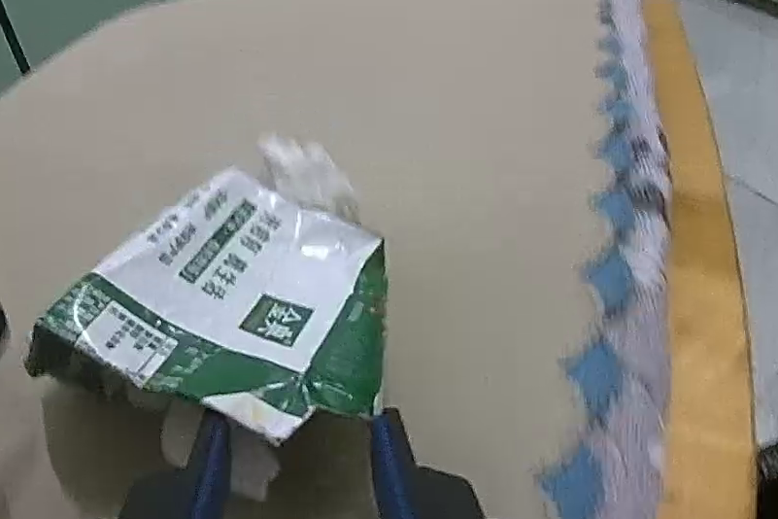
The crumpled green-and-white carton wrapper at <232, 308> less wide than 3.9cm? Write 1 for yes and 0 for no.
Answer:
0
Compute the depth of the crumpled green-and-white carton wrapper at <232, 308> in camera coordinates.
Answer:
14.1cm
